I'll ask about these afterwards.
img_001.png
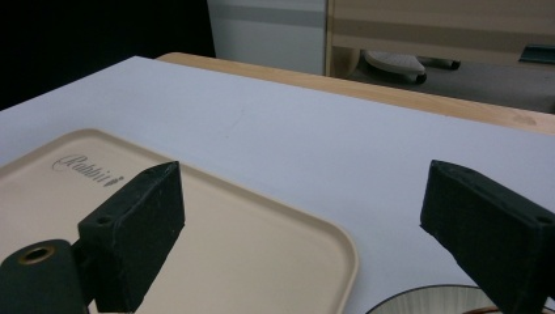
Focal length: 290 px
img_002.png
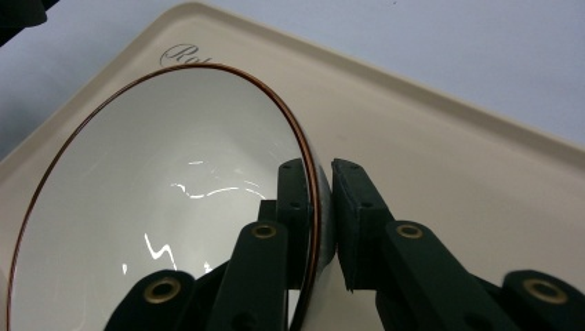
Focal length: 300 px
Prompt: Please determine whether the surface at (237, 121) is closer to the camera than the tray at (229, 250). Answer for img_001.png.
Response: Nope

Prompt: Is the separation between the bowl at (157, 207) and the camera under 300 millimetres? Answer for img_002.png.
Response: Yep

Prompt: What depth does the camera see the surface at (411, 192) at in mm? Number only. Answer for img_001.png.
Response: 260

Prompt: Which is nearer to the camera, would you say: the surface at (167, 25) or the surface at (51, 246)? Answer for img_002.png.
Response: surface at (51, 246)

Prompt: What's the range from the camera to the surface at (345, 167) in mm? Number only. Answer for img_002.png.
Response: 98

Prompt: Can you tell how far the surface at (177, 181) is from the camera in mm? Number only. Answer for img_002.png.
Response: 167

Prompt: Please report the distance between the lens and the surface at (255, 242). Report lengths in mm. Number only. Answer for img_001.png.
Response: 227

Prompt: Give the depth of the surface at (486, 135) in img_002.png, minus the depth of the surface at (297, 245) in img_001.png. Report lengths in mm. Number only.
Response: -60

